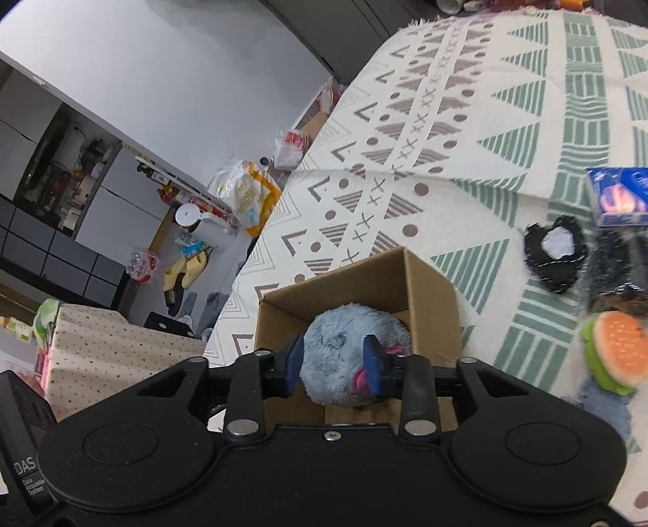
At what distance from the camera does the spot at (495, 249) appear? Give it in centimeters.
23.9 cm.
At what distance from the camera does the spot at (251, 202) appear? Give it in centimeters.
118.2 cm.
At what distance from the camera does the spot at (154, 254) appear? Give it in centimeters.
207.0 cm.
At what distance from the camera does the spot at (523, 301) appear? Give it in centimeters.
20.5 cm.
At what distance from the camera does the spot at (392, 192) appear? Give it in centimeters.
33.3 cm.
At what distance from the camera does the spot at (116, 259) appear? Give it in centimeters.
195.4 cm.
